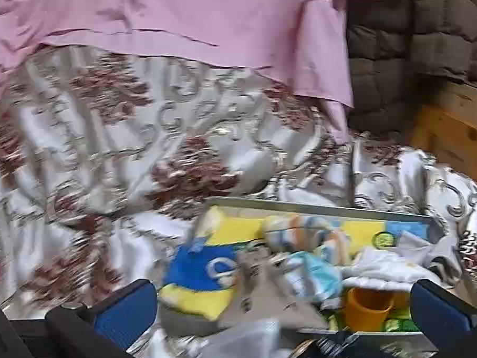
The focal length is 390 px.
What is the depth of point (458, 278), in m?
0.468
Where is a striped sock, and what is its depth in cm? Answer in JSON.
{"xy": [306, 234], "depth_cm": 47.2}
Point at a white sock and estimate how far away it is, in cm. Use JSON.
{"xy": [384, 265], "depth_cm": 41.2}
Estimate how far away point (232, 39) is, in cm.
97.2
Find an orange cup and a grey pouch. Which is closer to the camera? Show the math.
Orange cup: pixel (366, 307), depth ≈ 40.6 cm
Grey pouch: pixel (269, 299), depth ≈ 36.0 cm
Comparison: 36.0 < 40.6
Closer: grey pouch
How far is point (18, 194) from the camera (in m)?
0.464
